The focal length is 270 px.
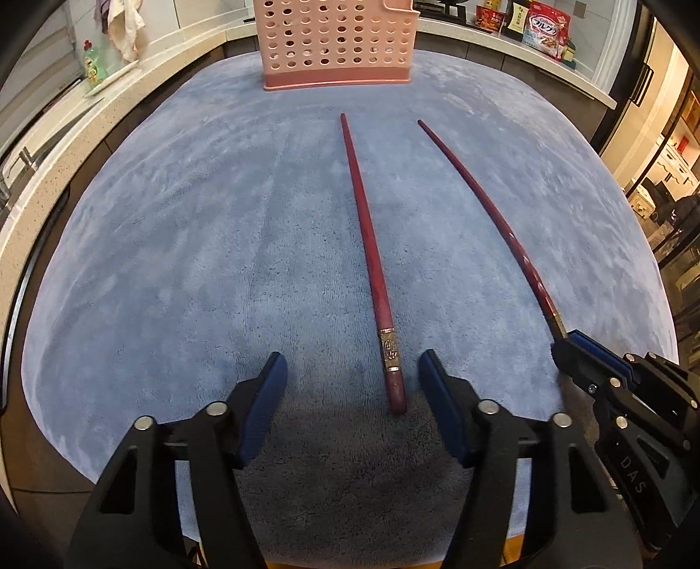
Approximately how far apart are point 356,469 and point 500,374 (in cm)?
8.4

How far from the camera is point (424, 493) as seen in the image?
0.090 meters

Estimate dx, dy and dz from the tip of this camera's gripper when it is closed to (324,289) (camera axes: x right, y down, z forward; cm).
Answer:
(-1.3, -3.2, 0.4)

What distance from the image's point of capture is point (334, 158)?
18.1cm

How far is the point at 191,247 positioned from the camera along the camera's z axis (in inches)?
5.66

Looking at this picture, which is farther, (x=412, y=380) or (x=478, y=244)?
(x=478, y=244)

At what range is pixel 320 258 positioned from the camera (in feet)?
0.468

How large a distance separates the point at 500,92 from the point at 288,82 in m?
0.318

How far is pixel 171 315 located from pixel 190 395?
0.046m

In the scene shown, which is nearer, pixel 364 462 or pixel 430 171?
pixel 364 462

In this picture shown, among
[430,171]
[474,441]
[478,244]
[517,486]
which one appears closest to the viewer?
[474,441]

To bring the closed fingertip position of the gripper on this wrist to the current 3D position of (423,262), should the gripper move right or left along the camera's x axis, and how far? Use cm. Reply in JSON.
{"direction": "right", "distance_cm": 4.0}

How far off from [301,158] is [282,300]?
0.113m

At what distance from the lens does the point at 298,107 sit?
22.2 centimetres

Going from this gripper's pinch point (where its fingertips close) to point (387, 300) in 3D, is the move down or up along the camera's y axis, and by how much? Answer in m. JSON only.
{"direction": "up", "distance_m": 0.027}

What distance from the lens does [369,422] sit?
107 mm

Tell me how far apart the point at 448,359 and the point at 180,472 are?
146mm

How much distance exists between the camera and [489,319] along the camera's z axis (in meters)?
0.130

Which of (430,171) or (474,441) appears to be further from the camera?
(430,171)

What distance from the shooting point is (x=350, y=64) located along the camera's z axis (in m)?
0.233

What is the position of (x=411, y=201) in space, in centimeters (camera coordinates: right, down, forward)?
(3.9, -5.3, 16.4)

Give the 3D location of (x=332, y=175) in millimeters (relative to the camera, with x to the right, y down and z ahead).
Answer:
(-12, -74, 172)

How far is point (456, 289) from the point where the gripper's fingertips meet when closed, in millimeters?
65

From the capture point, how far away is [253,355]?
4.65 inches

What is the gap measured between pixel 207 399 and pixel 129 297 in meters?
0.087

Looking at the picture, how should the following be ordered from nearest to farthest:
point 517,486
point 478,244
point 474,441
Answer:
point 474,441
point 517,486
point 478,244

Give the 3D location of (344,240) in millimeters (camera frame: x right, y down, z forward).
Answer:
(-3, -24, 148)
